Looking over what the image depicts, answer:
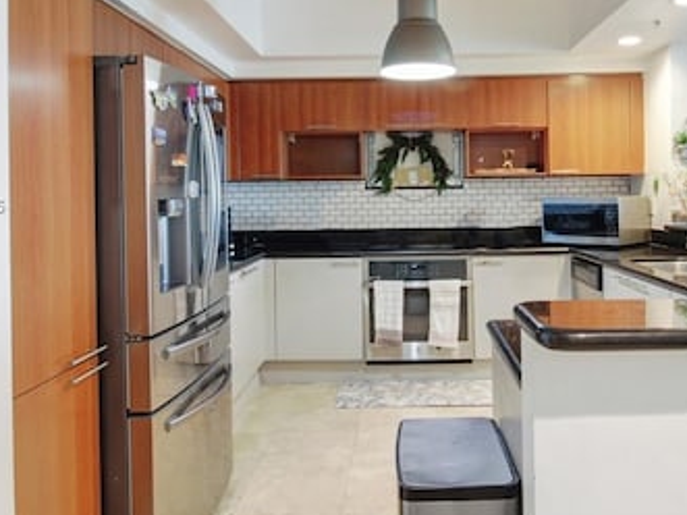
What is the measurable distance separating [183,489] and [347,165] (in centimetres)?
297

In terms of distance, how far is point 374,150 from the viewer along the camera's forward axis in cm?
466

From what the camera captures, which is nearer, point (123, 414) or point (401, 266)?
point (123, 414)

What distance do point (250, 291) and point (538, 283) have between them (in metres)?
1.93

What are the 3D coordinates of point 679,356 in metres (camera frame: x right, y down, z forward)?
(0.60, 0.17, 1.05)

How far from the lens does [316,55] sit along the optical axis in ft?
13.5

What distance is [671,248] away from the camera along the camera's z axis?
12.7 feet

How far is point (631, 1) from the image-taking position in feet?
9.12

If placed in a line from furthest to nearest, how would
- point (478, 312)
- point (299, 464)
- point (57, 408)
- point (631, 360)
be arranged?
point (478, 312) → point (299, 464) → point (57, 408) → point (631, 360)

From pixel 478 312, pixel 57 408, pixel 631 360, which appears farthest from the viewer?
pixel 478 312

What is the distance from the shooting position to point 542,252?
13.5 ft

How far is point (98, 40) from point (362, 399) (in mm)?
2559

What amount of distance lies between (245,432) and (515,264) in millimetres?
2033

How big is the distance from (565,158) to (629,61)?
0.82m

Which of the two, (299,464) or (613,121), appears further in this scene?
(613,121)

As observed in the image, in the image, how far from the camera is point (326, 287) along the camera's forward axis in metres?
4.28

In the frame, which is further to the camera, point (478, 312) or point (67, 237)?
point (478, 312)

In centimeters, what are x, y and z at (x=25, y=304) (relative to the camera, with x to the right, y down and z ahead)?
(-78, 11, 162)

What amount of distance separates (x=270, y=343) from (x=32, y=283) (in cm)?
277

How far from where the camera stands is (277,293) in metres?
4.32

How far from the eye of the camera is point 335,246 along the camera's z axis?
4.73m

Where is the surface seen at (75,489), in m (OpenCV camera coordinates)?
(-0.77, 0.66, 1.93)

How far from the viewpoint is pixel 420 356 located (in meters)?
4.24
